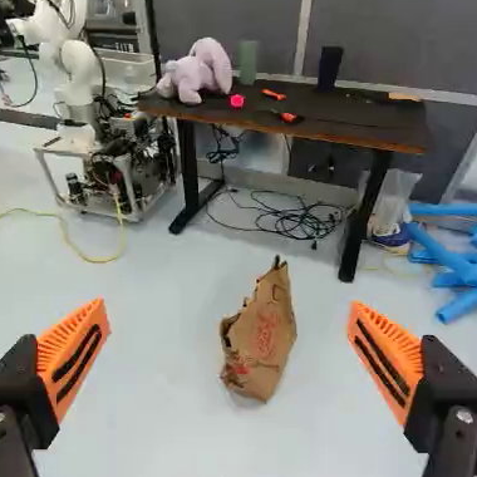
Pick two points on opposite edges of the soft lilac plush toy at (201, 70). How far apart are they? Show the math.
True span: about 28.6 cm
Edge pixels: (157, 86), (228, 61)
Span in the image = sqrt((228 - 157)^2 + (86 - 61)^2) = 75 px
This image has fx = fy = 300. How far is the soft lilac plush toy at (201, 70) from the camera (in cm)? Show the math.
Depth = focal length * true span / span in the image = 300 * 28.6 / 75 = 114.4 cm
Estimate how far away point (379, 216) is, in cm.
138.8
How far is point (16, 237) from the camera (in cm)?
153.3
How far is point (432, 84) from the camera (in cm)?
125.2
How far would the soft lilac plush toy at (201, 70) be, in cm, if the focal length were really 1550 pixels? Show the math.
Depth = focal length * true span / span in the image = 1550 * 28.6 / 75 = 591.1 cm
